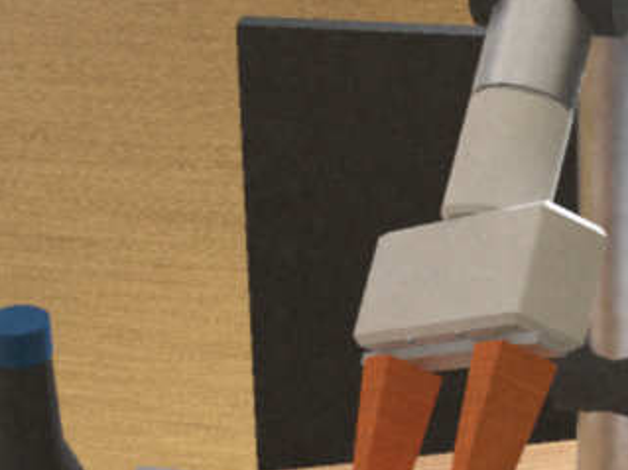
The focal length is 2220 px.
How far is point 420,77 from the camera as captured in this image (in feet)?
5.389

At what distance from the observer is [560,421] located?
1.737m

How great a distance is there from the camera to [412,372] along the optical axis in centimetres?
99.1

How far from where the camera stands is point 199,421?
276.8 centimetres

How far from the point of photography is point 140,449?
106.72 inches

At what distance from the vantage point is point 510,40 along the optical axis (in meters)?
0.993

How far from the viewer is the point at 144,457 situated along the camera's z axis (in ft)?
8.836
